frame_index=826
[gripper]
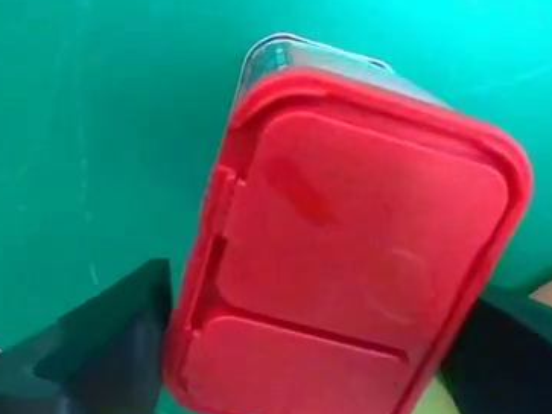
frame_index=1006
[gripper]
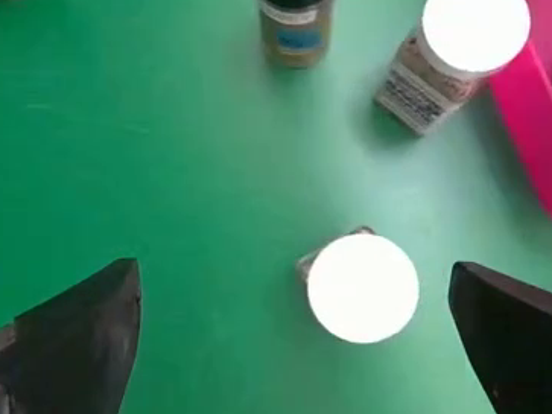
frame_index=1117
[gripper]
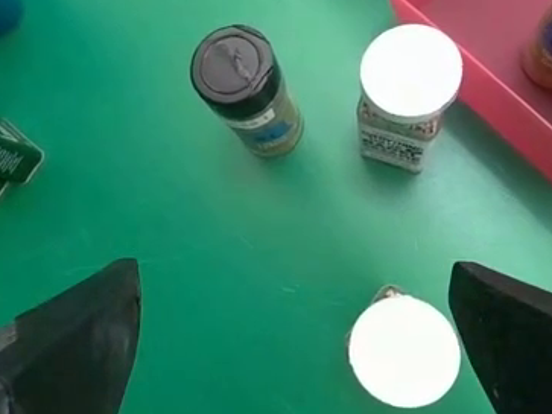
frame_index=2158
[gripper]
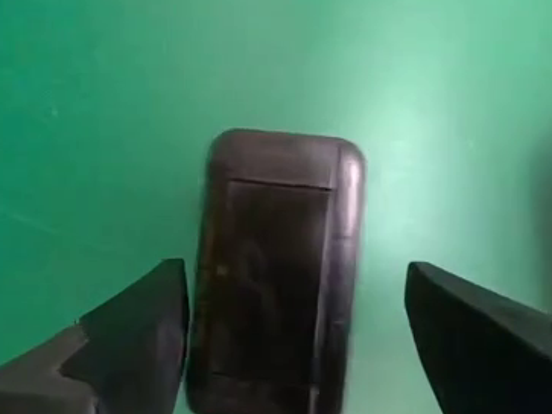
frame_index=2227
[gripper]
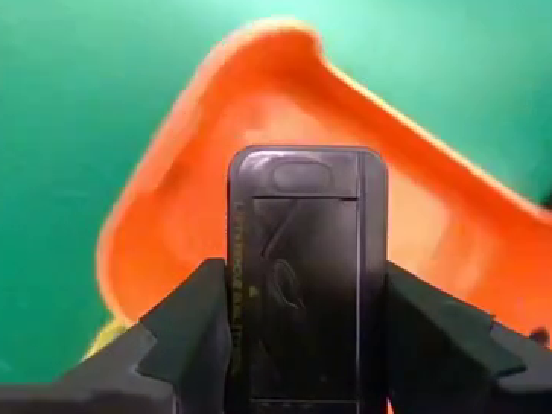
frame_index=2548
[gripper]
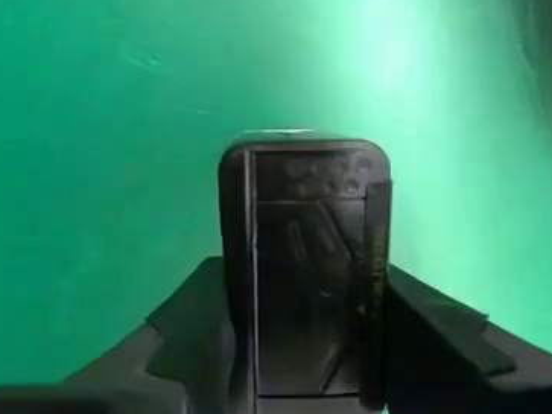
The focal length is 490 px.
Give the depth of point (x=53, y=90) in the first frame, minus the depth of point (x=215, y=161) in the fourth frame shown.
4.8 centimeters
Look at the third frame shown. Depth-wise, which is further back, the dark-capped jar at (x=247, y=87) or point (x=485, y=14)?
Point (x=485, y=14)
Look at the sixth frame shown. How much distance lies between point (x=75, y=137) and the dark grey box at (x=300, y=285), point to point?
14.5 centimeters
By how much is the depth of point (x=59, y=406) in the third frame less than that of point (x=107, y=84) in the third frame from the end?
11.1 centimeters
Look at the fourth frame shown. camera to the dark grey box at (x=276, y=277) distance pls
9.4 centimeters
